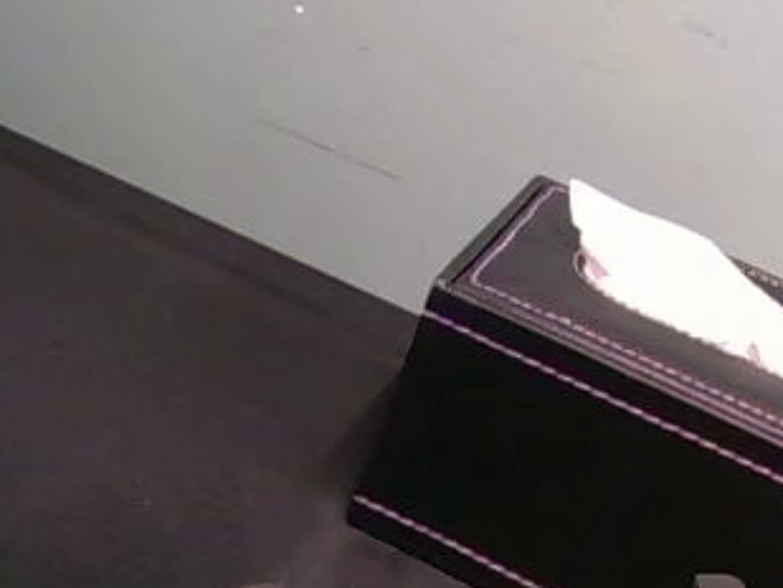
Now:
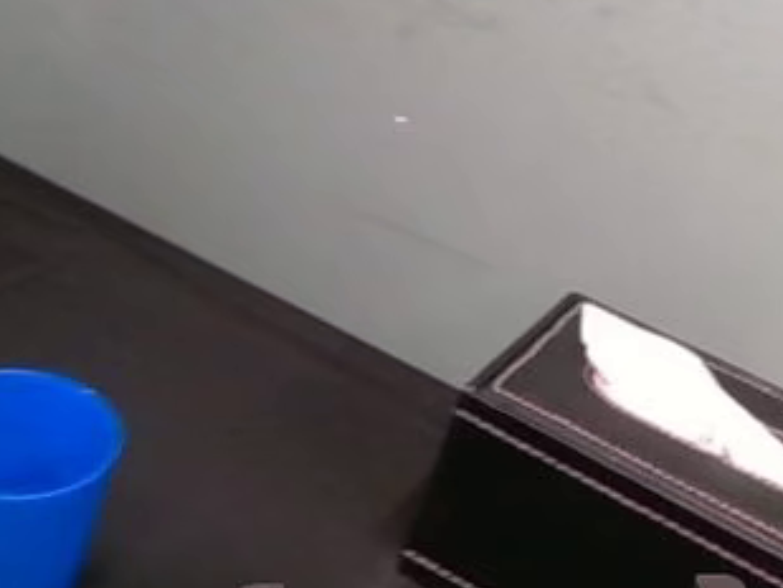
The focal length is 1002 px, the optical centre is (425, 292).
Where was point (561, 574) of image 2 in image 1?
[560, 514]
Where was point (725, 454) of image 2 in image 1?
[755, 357]
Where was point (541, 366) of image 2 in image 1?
[521, 254]
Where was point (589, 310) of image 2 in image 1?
[577, 186]
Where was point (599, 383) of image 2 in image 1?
[593, 275]
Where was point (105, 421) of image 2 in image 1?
out of view
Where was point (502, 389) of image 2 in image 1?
[482, 282]
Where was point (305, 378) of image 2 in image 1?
[209, 294]
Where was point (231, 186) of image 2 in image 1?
[103, 93]
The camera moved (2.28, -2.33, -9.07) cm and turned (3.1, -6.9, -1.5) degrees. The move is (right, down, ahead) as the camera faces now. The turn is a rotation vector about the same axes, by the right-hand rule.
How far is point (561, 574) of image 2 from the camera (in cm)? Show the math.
In image 1: (560, 514)
Lens distortion: small
With the camera's turn undone = (560, 514) rotated by (-3.1, 6.9, 1.5) degrees = (681, 583)
Disparity in x = 681 - 561 = 120 px
Pixels from centre = 681 - 425 = 256 px
Depth = (focal length * move right - pixels from centre * move ahead) / disparity = (1002 * 2.28 - 256 * (-9.07)) / 120 = (2284.56 - (-2321.92)) / 120 = 4606.48 / 120 = 38.4 cm
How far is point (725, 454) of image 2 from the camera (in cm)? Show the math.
In image 1: (755, 357)
Lens distortion: small
With the camera's turn undone = (755, 357) rotated by (-3.1, 6.9, 1.5) degrees = (895, 427)
Disparity in x = 895 - 725 = 170 px
Pixels from centre = 895 - 425 = 470 px
Depth = (focal length * move right - pixels from centre * move ahead) / disparity = (1002 * 2.28 - 470 * (-9.07)) / 170 = (2284.56 - (-4262.9)) / 170 = 6547.46 / 170 = 38.5 cm
